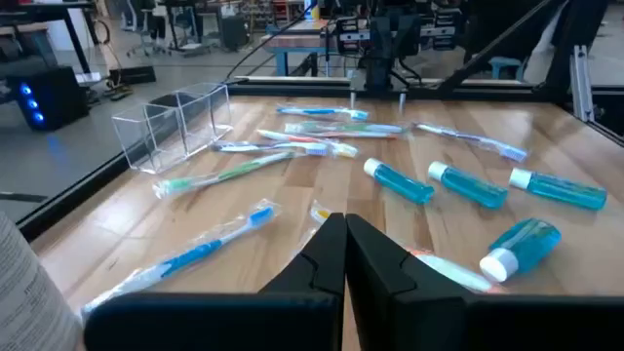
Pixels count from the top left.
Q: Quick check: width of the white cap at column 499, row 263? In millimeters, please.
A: about 28mm
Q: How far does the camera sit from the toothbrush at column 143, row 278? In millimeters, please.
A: about 270mm
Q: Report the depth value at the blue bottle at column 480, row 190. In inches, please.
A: about 13.9in
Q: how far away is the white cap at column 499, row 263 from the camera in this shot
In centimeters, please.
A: about 25.8cm
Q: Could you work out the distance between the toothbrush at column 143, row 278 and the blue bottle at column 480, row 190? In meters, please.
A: about 0.352m
